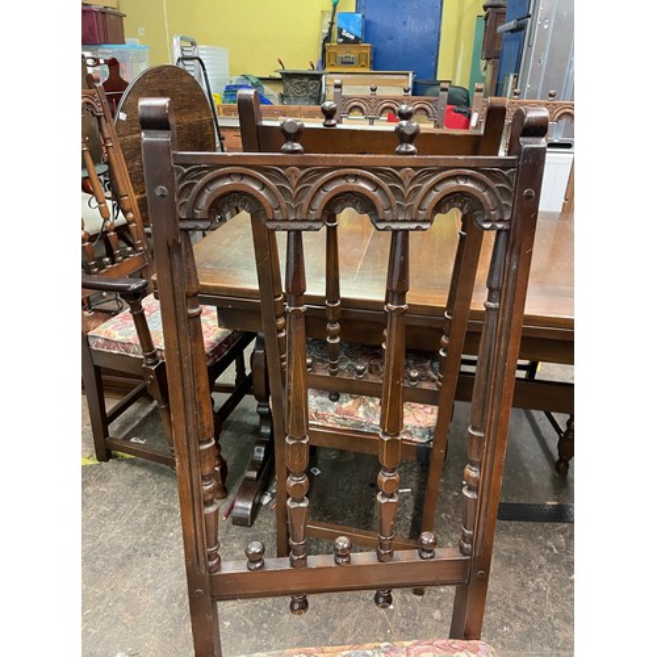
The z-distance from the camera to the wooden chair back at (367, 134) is 104.6 cm.
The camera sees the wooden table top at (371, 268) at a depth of 150.1 cm.
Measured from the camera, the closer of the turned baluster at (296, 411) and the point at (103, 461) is the turned baluster at (296, 411).
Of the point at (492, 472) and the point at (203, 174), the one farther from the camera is the point at (492, 472).
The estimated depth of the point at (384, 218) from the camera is 82.3 cm.
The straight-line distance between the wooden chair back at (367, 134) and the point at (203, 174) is 33.6 cm.
